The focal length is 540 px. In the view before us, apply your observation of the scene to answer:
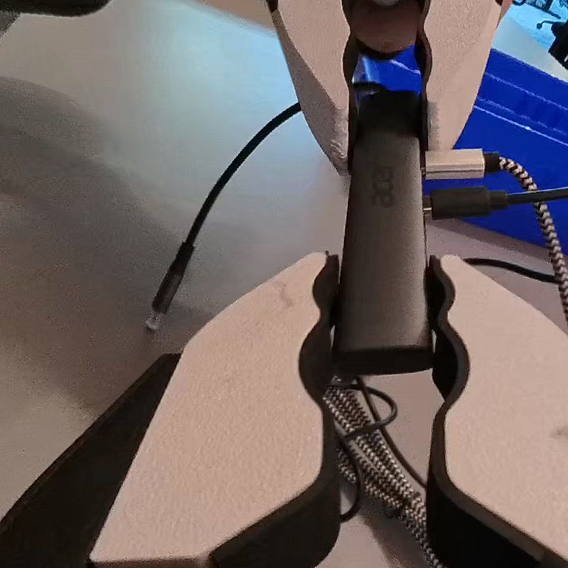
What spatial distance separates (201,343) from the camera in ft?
0.33

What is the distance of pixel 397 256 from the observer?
0.13 meters

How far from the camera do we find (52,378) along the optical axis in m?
0.25

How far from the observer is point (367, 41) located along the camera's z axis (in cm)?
24.5

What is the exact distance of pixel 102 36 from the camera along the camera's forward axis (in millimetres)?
508

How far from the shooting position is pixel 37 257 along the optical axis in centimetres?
30.1

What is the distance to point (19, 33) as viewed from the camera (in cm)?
46.3

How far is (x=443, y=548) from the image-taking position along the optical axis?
0.238 ft
